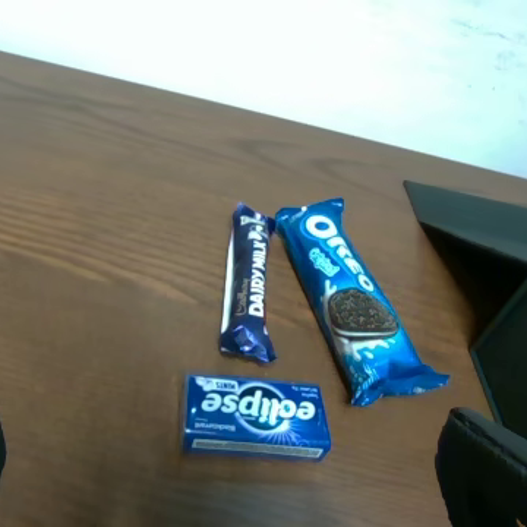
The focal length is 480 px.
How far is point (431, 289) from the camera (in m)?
0.392
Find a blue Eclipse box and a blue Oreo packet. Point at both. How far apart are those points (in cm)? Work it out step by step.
Blue Eclipse box: at (258, 417), depth: about 24.6 cm
Blue Oreo packet: at (384, 371), depth: about 27.0 cm
Difference in the image plane: about 7.6 cm
Depth difference = 27.0 - 24.6 = 2.4 cm
Straight-line distance = sqrt(difference in the image plane^2 + depth difference^2) = sqrt(7.6^2 + 2.4^2) = 8.0 cm
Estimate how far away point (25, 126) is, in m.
0.466
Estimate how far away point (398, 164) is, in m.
0.559
